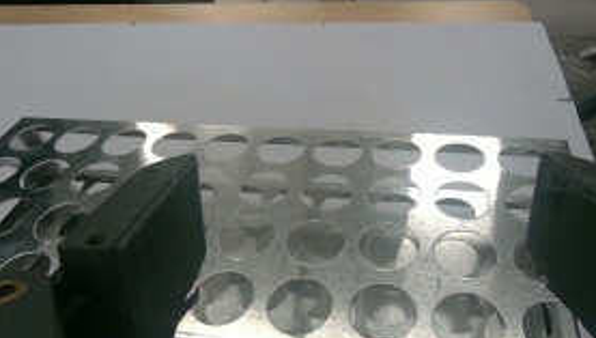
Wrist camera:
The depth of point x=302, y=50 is 0.416 meters.
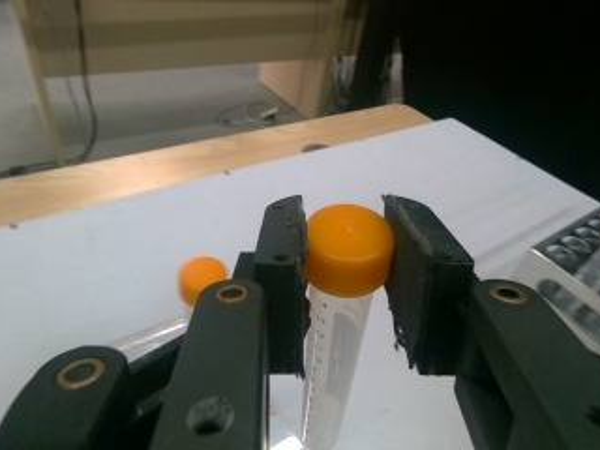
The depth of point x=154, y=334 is 0.277 meters.
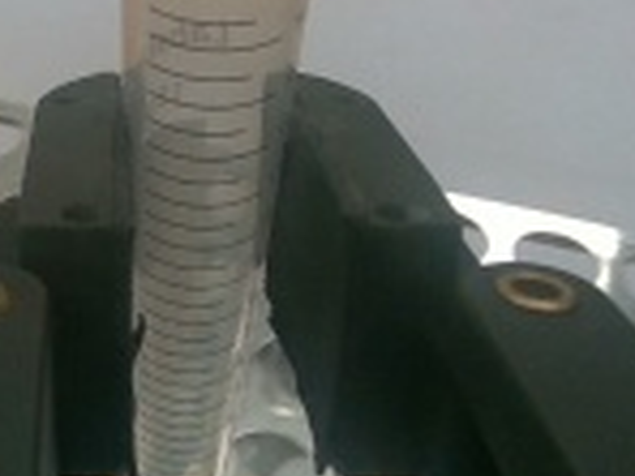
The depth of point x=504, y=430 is 0.067 meters.
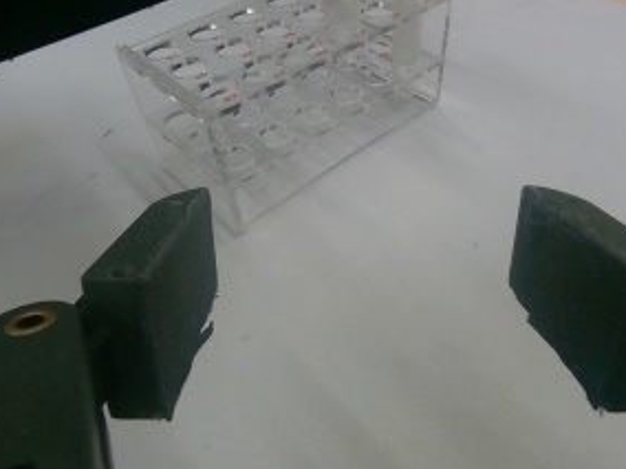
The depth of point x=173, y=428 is 0.180 meters.
